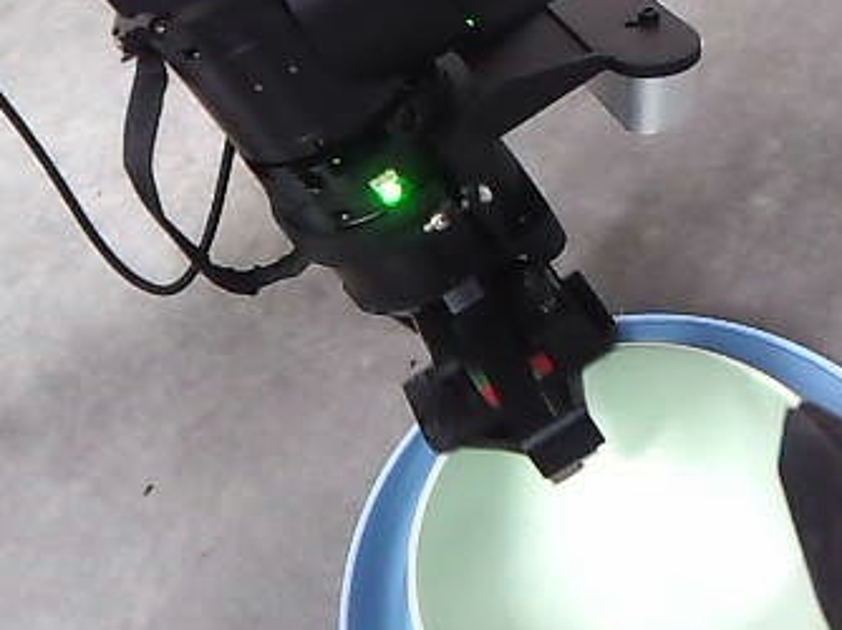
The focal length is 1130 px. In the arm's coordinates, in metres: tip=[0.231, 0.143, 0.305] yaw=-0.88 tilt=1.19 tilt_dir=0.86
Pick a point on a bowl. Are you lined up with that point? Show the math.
Bowl: pixel (618, 601)
Spot straight below the gripper: below the picture
Gap right in the picture ~ -0.015 m
Gap up in the picture ~ 0.094 m
Picture right, in the arm's axes = (cos(yaw), sin(yaw)) = (cos(-0.88), sin(-0.88)) = (0.637, -0.771)
Picture up, in the arm's axes = (-sin(yaw), cos(yaw)) = (0.771, 0.637)
Move = gap right * picture right + gap up * picture up = -0.015 * (0.637, -0.771) + 0.094 * (0.771, 0.637) = (0.063, 0.071) m
New position = tip + move = (0.231, 0.143) + (0.063, 0.071) = (0.294, 0.214) m
Distance to move = sqrt(0.063**2 + 0.071**2) = 0.095 m
Lined up (within 0.02 m)? 0.095 >= 0.02, so no
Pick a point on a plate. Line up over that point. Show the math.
Plate: pixel (384, 575)
Spot straight below the gripper: below the picture
Gap right in the picture ~ -0.093 m
Gap up in the picture ~ 0.112 m
Picture right, in the arm's axes = (cos(yaw), sin(yaw)) = (cos(-0.88), sin(-0.88)) = (0.637, -0.771)
Picture up, in the arm's axes = (-sin(yaw), cos(yaw)) = (0.771, 0.637)
Move = gap right * picture right + gap up * picture up = -0.093 * (0.637, -0.771) + 0.112 * (0.771, 0.637) = (0.027, 0.143) m
New position = tip + move = (0.231, 0.143) + (0.027, 0.143) = (0.258, 0.286) m
Distance to move = sqrt(0.027**2 + 0.143**2) = 0.146 m
Lined up to begin with (within 0.02 m)? 0.146 >= 0.02, so no
